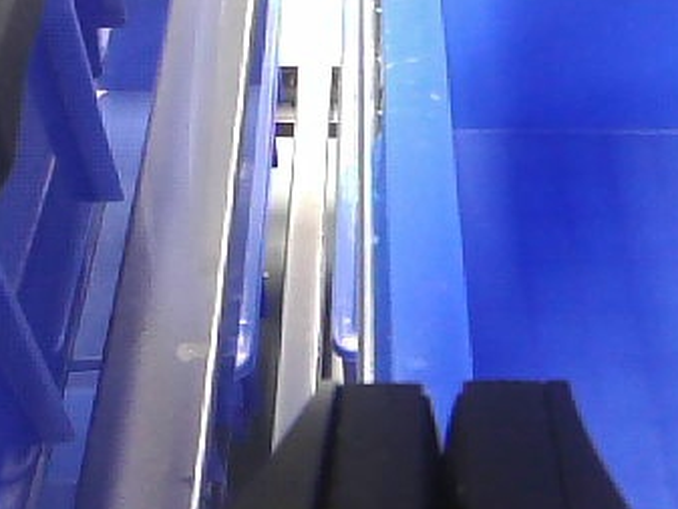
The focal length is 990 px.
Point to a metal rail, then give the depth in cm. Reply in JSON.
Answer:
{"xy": [196, 125], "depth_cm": 39.5}

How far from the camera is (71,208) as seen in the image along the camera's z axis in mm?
409

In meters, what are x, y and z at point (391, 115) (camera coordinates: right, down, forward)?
(0.012, -0.032, 0.231)

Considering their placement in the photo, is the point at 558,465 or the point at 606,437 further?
the point at 606,437

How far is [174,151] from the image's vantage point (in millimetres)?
390

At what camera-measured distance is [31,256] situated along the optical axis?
1.164ft

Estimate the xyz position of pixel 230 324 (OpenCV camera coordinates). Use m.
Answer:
(-0.038, 0.024, 0.355)

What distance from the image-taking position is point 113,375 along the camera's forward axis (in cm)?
33.5

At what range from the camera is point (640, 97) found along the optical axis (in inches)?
16.64

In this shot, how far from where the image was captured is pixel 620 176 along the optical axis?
423 mm

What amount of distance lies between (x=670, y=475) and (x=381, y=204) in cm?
18.6

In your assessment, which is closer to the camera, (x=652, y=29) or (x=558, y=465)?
(x=558, y=465)

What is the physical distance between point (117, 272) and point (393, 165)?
17.2 cm

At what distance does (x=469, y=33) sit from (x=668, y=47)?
86mm

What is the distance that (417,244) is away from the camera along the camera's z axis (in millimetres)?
209

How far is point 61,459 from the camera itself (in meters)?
0.329

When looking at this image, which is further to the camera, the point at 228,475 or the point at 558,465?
the point at 228,475

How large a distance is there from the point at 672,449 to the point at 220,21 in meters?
0.250
